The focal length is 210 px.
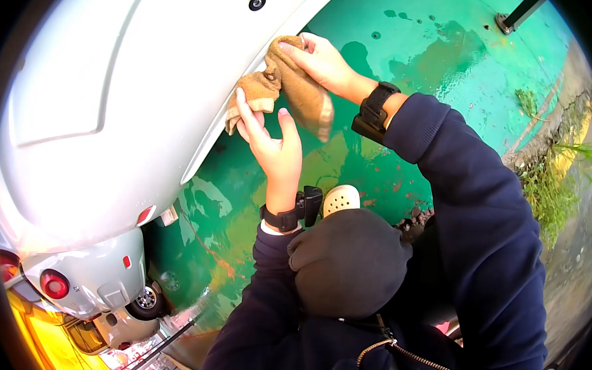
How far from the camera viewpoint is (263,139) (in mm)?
251

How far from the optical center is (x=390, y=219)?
54.1 cm

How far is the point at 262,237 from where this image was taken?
0.32 metres

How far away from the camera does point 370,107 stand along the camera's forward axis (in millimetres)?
220

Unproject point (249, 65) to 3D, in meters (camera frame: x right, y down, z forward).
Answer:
(-0.063, -0.159, 0.233)

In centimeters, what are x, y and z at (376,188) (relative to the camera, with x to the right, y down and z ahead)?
(22.6, 0.9, 54.6)

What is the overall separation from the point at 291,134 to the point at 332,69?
0.334ft

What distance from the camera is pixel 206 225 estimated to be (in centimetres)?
89.9

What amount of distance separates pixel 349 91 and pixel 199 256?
116.5 cm

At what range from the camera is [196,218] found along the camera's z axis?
0.93 m

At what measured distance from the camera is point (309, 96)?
0.26 meters

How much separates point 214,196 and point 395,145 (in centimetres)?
77.2

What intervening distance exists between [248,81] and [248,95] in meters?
0.02

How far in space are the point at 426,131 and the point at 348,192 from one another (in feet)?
1.21

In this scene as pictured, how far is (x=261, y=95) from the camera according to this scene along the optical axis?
22.2 centimetres

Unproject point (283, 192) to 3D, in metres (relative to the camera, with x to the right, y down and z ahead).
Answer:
(-0.017, 0.010, 0.290)

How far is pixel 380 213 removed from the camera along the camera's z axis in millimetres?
547

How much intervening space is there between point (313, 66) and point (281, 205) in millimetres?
201
